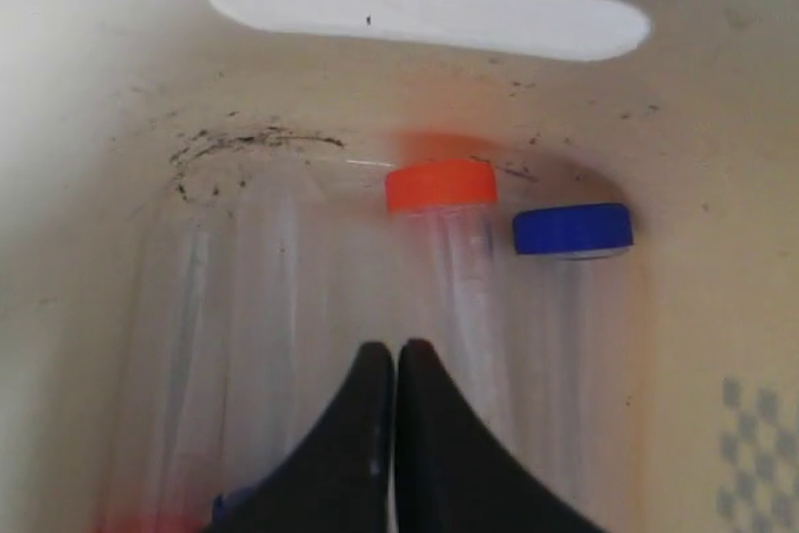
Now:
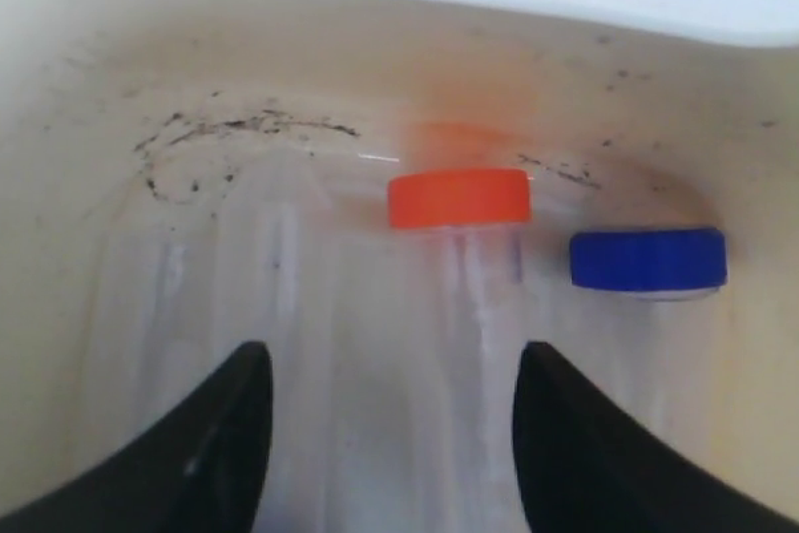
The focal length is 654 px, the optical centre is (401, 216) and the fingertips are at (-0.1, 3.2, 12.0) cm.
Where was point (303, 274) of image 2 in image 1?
[304, 258]
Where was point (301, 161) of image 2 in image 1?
[299, 168]
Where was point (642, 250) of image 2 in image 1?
[568, 221]
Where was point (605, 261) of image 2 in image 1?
[541, 232]
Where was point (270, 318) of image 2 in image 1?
[279, 294]
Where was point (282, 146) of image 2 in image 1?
[284, 156]
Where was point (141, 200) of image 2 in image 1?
[174, 202]
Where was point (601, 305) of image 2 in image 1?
[540, 267]
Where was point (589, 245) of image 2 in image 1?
[528, 221]
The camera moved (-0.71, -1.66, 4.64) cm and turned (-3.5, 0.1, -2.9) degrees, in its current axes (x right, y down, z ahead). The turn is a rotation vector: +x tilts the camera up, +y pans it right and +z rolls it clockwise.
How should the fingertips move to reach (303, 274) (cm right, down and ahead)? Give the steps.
Match in image 1: (304, 258)
Lens distortion: small
Without the rotation = (304, 258) rotated by (3.5, -0.1, 2.9) degrees = (302, 213)
Disparity in y = 213 - 274 = -61 px
Pixels from centre = 213 - 216 = -3 px
Depth = (focal length * move down - pixels from centre * move ahead) / disparity = (654 * (-1.66) - (-3) * 4.64) / (-61) = (-1085.64 - (-13.92)) / (-61) = -1071.72 / (-61) = 17.6 cm
Right of the camera = (x - centre x) * depth / focal length = (303 - 401) * 17.6 / 654 = -2.6 cm
Down from the camera = (y - centre y) * depth / focal length = (274 - 216) * 17.6 / 654 = 1.6 cm
Offset = (right, down, depth) - fingertips = (-2.6, 1.6, 17.6) - (-0.1, 3.2, 12.0) = (-2.5, -1.6, 5.6) cm
Would closing now pinch that exact spot? no
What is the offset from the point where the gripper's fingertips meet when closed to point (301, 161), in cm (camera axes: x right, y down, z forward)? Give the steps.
Match in image 1: (299, 168)
Lens distortion: small
Without the rotation = (299, 168) rotated by (3.5, -0.1, 2.9) degrees = (301, 122)
Disparity in y = 122 - 161 = -39 px
Pixels from centre = 122 - 216 = -94 px
Depth = (focal length * move down - pixels from centre * move ahead) / disparity = (654 * (-1.66) - (-94) * 4.64) / (-39) = (-1085.64 - (-436.16)) / (-39) = -649.48 / (-39) = 16.7 cm
Right of the camera = (x - centre x) * depth / focal length = (301 - 401) * 16.7 / 654 = -2.6 cm
Down from the camera = (y - centre y) * depth / focal length = (161 - 216) * 16.7 / 654 = -1.4 cm
Offset = (right, down, depth) - fingertips = (-2.6, -1.4, 16.7) - (-0.1, 3.2, 12.0) = (-2.5, -4.6, 4.7) cm
Would closing now pinch that exact spot? no
